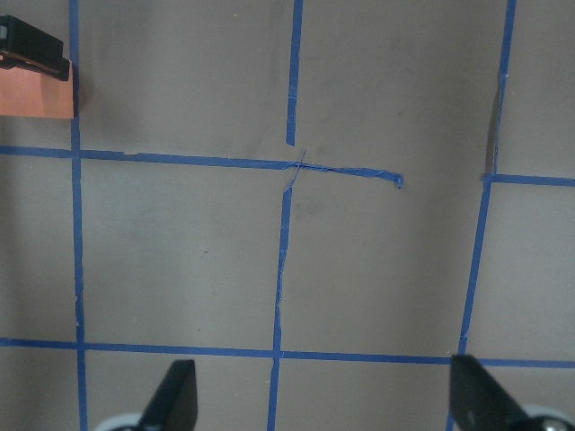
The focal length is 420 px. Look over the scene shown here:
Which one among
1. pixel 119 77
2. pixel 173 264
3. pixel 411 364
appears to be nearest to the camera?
pixel 119 77

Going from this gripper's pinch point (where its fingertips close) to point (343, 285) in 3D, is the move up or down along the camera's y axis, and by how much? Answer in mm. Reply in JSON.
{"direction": "down", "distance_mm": 26}

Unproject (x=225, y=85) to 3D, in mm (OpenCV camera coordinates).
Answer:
(-71, -147, 467)

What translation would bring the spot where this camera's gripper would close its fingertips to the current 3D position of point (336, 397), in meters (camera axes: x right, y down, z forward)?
(0.050, 0.176, 0.380)

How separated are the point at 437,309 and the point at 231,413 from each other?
0.296m

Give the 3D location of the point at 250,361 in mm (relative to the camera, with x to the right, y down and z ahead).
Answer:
(-49, 183, 527)

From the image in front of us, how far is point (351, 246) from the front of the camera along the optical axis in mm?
504

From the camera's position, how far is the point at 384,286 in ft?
1.688

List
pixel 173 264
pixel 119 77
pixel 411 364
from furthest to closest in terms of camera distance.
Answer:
pixel 411 364 > pixel 173 264 > pixel 119 77

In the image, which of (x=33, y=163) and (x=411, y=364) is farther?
(x=411, y=364)

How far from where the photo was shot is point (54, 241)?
0.493 metres

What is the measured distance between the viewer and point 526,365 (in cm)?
53.9

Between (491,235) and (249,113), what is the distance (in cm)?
32.5

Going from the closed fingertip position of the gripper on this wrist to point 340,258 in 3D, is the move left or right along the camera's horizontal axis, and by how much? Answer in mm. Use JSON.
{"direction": "right", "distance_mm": 50}

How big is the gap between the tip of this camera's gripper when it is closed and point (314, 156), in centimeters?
34.8

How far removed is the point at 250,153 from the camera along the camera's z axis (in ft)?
1.578

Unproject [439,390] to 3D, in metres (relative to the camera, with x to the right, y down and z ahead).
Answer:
(0.197, 0.226, 0.542)

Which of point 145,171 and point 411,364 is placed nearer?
point 145,171

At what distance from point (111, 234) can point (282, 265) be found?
0.675 feet

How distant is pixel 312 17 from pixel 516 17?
228mm

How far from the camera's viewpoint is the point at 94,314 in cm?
51.1

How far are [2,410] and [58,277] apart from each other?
0.200 meters

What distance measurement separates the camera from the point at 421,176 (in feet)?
1.612

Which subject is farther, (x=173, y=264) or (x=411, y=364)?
(x=411, y=364)

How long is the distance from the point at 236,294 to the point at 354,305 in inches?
5.76

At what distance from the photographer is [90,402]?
0.532m

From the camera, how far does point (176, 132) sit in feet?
1.557
